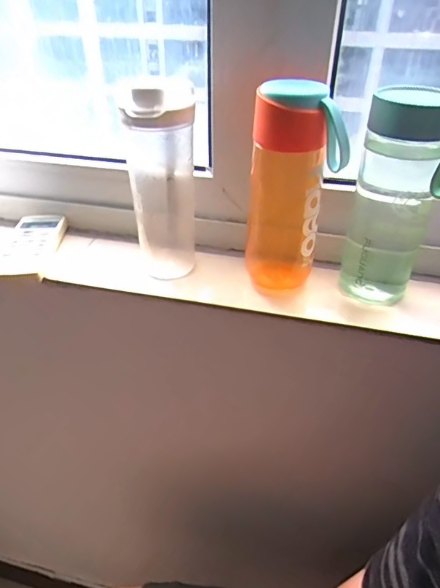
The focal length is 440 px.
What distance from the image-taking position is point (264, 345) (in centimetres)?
50.1

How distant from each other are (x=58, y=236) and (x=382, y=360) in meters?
0.391

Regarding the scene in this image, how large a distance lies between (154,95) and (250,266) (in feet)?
0.639

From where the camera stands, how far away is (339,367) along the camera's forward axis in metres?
0.474

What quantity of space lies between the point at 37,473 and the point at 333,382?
0.645 metres

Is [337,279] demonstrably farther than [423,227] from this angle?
Yes

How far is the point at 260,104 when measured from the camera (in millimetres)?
364

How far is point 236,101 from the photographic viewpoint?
0.487 meters

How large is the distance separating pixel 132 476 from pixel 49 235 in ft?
1.563

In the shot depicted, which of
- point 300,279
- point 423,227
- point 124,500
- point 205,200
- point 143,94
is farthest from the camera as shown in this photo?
point 124,500

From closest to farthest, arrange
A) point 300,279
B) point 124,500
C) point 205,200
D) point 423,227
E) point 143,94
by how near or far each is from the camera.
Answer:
1. point 143,94
2. point 423,227
3. point 300,279
4. point 205,200
5. point 124,500

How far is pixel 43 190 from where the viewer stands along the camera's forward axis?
0.560 meters

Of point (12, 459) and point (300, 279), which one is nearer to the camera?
point (300, 279)

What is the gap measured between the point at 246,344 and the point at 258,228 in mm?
133

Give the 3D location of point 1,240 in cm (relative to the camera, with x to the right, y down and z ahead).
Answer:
(-25.6, -6.3, 51.7)

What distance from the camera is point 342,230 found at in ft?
1.570

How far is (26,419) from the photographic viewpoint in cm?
78.8

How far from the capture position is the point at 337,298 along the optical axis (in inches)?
17.62

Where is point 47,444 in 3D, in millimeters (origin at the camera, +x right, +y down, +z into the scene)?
(-316, 276, 810)

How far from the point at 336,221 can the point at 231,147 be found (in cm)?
14.9

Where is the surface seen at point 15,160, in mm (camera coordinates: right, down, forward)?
(-255, -166, 551)

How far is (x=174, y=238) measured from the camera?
506 millimetres

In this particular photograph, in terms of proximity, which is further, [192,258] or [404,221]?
[192,258]
